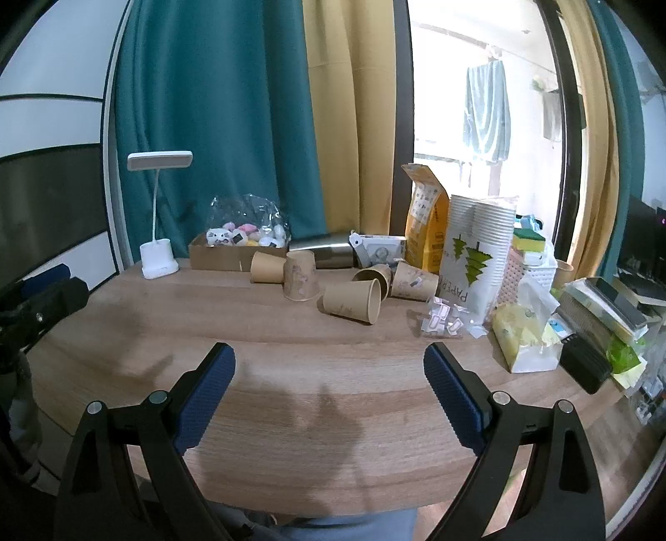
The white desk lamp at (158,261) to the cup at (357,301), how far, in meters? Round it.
0.53 m.
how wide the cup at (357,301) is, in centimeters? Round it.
6 cm.
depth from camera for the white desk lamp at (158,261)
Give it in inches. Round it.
23 in.
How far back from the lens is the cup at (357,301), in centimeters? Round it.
40 cm.
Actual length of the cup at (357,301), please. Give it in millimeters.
96 mm.
